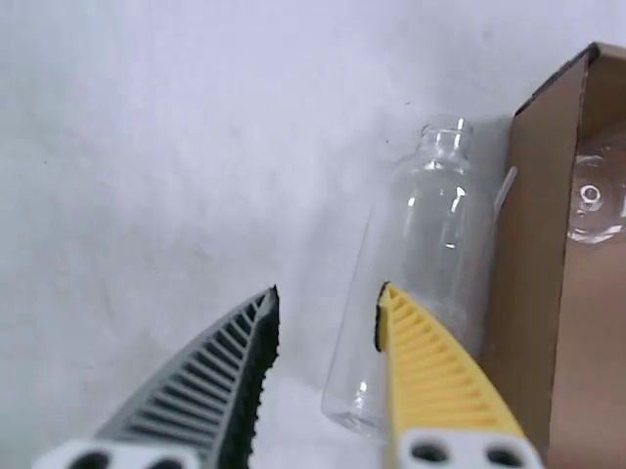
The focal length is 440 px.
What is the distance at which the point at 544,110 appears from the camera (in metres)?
0.167

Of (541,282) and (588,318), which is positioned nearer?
(541,282)

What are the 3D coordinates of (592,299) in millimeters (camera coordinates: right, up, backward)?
(114, -26, -180)

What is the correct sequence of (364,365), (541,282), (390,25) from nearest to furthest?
(541,282) → (364,365) → (390,25)

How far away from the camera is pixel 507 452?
0.075 metres

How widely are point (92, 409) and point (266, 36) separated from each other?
0.540ft

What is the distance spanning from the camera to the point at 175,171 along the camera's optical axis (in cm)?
17.8

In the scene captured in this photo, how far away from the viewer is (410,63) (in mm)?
197

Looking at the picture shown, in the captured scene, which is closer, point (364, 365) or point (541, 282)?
point (541, 282)

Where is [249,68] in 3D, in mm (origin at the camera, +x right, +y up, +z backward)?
(-27, 72, -190)

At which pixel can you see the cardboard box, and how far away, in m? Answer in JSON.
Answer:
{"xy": [542, 254], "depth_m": 0.145}

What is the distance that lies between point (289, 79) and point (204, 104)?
0.037 m

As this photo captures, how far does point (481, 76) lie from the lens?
198 mm

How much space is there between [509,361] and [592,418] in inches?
2.08

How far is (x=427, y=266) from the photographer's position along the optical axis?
0.178 metres

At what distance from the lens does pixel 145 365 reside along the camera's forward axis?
16.3cm

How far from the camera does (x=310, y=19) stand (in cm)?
19.7

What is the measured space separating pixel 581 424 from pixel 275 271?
0.132m
